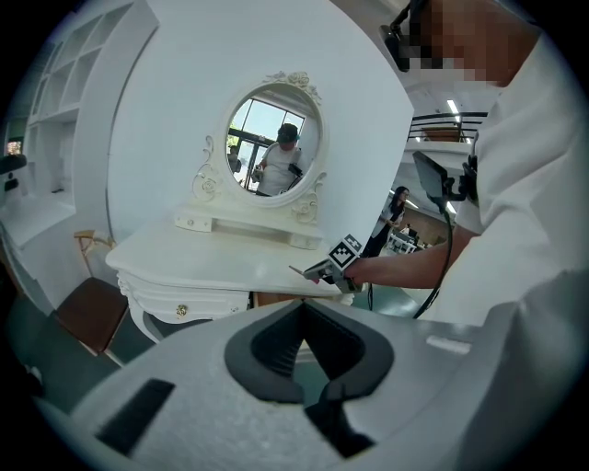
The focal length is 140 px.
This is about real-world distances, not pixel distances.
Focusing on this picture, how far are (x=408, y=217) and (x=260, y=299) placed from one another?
6.512 meters

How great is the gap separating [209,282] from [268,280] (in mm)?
182

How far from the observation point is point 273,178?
2.254 ft

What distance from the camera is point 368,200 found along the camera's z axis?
2.940 feet

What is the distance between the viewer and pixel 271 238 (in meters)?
0.726

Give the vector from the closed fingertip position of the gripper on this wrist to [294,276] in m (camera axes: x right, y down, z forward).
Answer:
(-0.016, 0.105, 0.396)

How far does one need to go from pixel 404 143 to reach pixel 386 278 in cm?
111.5

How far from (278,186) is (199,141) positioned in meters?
0.443

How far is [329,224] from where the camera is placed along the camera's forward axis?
2.860 feet

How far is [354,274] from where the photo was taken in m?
0.355

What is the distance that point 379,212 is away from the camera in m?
0.979

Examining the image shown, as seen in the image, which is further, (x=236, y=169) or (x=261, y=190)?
(x=261, y=190)

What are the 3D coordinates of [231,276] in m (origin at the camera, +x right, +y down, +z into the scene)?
(-0.204, 0.131, 0.398)

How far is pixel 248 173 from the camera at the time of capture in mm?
641

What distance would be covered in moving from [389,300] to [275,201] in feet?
7.958

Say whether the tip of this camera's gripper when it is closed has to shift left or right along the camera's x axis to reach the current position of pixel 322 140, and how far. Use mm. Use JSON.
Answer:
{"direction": "right", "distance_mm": 124}

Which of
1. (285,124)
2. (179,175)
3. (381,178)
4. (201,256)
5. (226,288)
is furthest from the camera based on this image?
(381,178)

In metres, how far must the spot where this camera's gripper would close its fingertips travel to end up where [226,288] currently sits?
0.351

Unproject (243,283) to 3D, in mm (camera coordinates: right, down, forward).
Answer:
(-162, 150, 391)

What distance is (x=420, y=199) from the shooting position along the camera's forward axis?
3954 mm

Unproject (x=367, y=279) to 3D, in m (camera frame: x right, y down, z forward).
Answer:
(0.189, 0.121, 0.339)

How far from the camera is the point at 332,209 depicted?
83.4 cm

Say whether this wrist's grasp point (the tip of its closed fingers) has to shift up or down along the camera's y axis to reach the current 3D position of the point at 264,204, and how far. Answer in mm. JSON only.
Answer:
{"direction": "up", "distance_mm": 206}

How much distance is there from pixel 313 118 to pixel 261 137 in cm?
29.0

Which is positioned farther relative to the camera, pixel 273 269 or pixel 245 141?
pixel 245 141

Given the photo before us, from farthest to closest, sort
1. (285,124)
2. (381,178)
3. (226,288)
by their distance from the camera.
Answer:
(381,178) → (285,124) → (226,288)

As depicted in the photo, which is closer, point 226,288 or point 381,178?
point 226,288
